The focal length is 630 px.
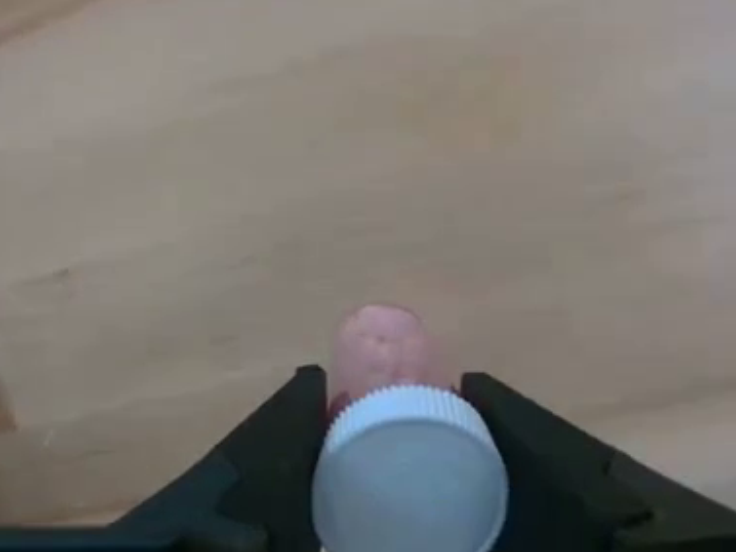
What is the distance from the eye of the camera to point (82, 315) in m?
0.187

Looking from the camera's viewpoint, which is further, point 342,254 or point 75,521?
point 75,521

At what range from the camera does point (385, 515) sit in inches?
3.13

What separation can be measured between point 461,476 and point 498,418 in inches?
0.42

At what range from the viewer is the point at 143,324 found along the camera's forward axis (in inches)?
7.31

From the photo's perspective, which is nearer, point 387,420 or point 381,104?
point 387,420

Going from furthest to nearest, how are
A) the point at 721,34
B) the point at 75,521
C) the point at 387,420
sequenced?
1. the point at 75,521
2. the point at 721,34
3. the point at 387,420

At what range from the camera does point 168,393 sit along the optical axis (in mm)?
189

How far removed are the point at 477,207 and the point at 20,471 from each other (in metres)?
0.169

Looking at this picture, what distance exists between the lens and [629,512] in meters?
0.061

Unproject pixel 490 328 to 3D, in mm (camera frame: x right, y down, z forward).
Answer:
(33, 14, 174)

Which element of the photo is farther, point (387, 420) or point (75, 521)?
point (75, 521)

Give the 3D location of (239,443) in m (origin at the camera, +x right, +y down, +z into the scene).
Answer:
(-0.016, 0.020, 0.076)

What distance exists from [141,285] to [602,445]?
14.3 centimetres

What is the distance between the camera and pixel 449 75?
0.162 meters

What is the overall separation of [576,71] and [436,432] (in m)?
0.114

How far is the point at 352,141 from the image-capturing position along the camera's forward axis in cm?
16.8

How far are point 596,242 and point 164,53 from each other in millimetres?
125

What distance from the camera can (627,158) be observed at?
161 millimetres

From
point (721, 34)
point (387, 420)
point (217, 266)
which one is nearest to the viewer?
point (387, 420)

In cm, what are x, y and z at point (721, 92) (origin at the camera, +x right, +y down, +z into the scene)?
(8.5, -4.4, 15.5)

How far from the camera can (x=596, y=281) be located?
16.8cm

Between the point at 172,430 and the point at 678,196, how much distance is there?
0.157 meters
